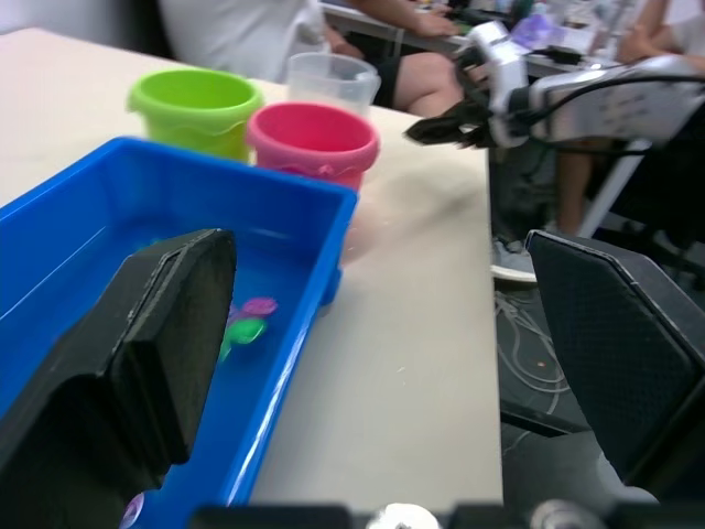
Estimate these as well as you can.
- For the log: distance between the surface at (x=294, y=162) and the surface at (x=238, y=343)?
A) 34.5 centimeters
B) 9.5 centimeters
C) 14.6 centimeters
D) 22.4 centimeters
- C) 14.6 centimeters
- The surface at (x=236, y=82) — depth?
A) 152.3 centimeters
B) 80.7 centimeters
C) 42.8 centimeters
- C) 42.8 centimeters
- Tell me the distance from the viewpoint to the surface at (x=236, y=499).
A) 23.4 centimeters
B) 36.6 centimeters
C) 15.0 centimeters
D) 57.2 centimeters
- C) 15.0 centimeters
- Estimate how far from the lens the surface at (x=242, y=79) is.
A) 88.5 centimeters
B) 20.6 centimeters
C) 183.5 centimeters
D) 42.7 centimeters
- D) 42.7 centimeters
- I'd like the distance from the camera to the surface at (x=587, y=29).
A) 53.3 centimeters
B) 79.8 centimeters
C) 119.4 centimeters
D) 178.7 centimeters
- C) 119.4 centimeters
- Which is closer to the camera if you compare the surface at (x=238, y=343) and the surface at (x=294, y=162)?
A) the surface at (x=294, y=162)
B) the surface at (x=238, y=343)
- B) the surface at (x=238, y=343)
